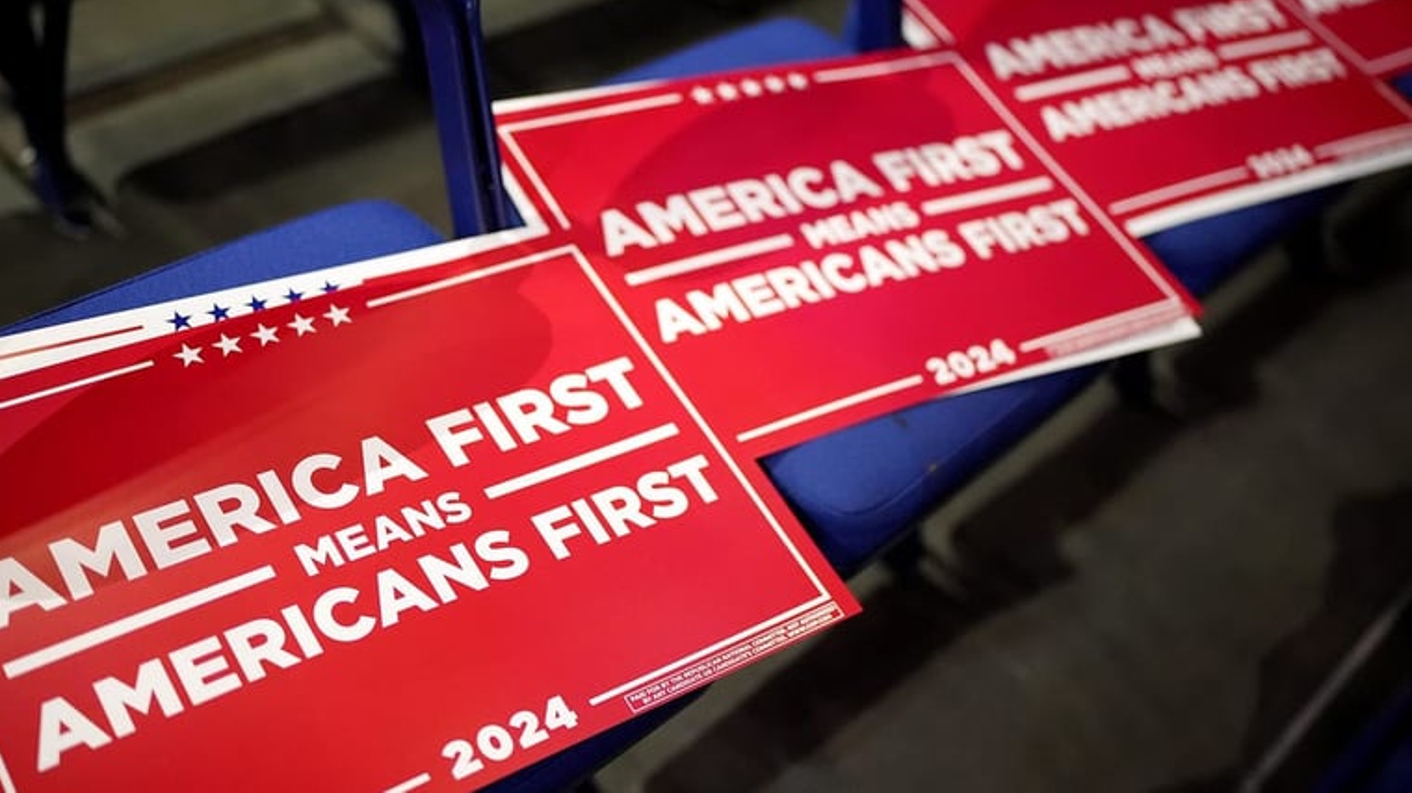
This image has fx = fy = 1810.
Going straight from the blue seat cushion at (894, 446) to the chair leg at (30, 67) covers 1.14 metres.
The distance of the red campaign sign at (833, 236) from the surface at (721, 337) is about 0.16 metres.
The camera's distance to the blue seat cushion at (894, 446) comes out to 1.36 metres.
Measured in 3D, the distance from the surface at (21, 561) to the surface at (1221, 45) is 1.18 metres.
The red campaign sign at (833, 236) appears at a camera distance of 1.45 metres.
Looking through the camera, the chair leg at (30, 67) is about 2.01 metres away.
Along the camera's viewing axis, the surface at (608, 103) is 1.51 metres out.
